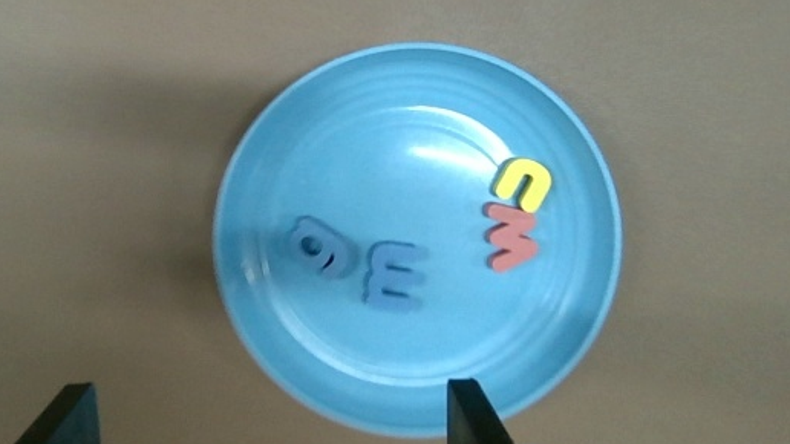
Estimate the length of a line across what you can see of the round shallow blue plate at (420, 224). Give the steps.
True size ≈ 19.3 cm
Edge pixels: (221, 291), (611, 185)
Apparent size = √((611 - 221)² + (291 - 185)²) = 404 px
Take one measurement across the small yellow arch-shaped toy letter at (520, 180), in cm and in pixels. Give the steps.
True size ≈ 2.4 cm
Edge pixels: (501, 170), (545, 194)
Apparent size = √((545 - 501)² + (194 - 170)²) = 50 px
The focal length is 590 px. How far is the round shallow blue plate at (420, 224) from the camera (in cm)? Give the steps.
Distance from the camera = focal length × true size / apparent size = 590 × 19.3 / 404 = 28.2 cm
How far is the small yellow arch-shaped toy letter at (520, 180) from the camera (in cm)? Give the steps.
Distance from the camera = focal length × true size / apparent size = 590 × 2.4 / 50 = 28.3 cm
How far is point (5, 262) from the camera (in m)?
0.333
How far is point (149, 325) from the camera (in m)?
0.330
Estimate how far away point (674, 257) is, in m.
0.297
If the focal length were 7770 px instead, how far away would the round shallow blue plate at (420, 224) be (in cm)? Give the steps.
Distance from the camera = focal length × true size / apparent size = 7770 × 19.3 / 404 = 371.2 cm
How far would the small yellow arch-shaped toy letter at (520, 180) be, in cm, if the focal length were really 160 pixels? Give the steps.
Distance from the camera = focal length × true size / apparent size = 160 × 2.4 / 50 = 7.7 cm
